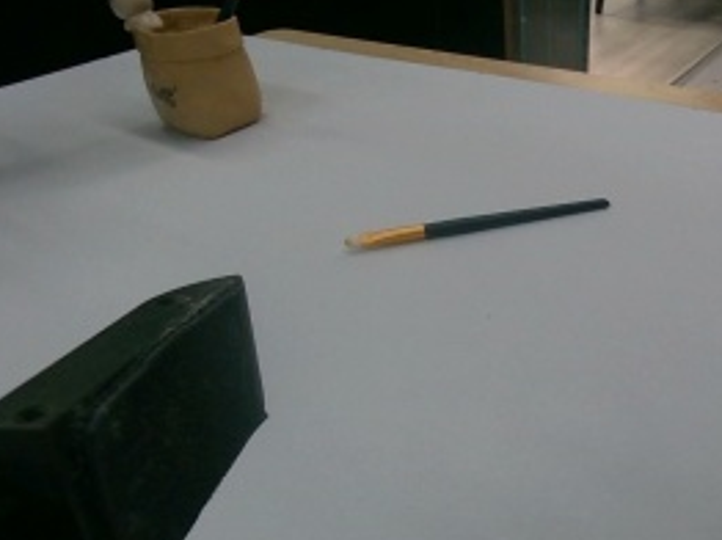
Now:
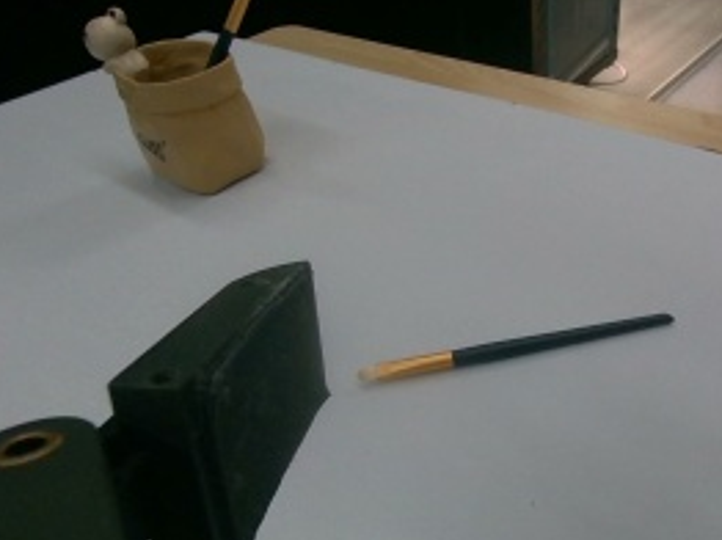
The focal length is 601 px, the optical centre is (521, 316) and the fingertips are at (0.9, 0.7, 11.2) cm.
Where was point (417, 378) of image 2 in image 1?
[394, 247]
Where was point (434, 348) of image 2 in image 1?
[409, 224]
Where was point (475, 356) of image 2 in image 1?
[445, 230]
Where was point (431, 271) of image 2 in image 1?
[408, 181]
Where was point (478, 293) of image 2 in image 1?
[448, 193]
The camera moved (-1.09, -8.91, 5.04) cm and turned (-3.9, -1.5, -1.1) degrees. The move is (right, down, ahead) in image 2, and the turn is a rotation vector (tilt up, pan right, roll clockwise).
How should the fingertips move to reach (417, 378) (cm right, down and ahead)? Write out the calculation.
Same point in image 1: (394, 247)
Lens distortion: small
Corrected for the turn = (394, 247) rotated by (3.9, 1.5, 1.1) degrees = (411, 203)
Disparity in y = 203 − 378 = -175 px
Pixels from centre = 203 − 316 = -113 px
Depth = (focal length × move down − pixels from centre × move ahead) ÷ disparity = (601 × (-8.91) − (-113) × 5.04) ÷ (-175) = (-5354.91 − (-569.52)) ÷ (-175) = -4785.39 ÷ (-175) = 27.3 cm
Right of the camera = (x − centre x) × depth ÷ focal length = (417 − 521) × 27.3 ÷ 601 = -4.7 cm
Down from the camera = (y − centre y) × depth ÷ focal length = (378 − 316) × 27.3 ÷ 601 = 2.8 cm
Offset = (right, down, depth) − fingertips = (-4.7, 2.8, 27.3) − (0.9, 0.7, 11.2) = (-5.6, 2.1, 16.1) cm
Between the fingers? no
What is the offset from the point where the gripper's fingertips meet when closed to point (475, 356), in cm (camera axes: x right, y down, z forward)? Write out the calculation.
Same point in image 1: (445, 230)
Lens distortion: small
Corrected for the turn = (445, 230) rotated by (3.9, 1.5, 1.1) degrees = (462, 187)
Disparity in y = 187 − 356 = -169 px
Pixels from centre = 187 − 316 = -129 px
Depth = (focal length × move down − pixels from centre × move ahead) ÷ disparity = (601 × (-8.91) − (-129) × 5.04) ÷ (-169) = (-5354.91 − (-650.16)) ÷ (-169) = -4704.75 ÷ (-169) = 27.8 cm
Right of the camera = (x − centre x) × depth ÷ focal length = (475 − 521) × 27.8 ÷ 601 = -2.1 cm
Down from the camera = (y − centre y) × depth ÷ focal length = (356 − 316) × 27.8 ÷ 601 = 1.9 cm
Offset = (right, down, depth) − fingertips = (-2.1, 1.9, 27.8) − (0.9, 0.7, 11.2) = (-3.0, 1.2, 16.6) cm
Between the fingers? no
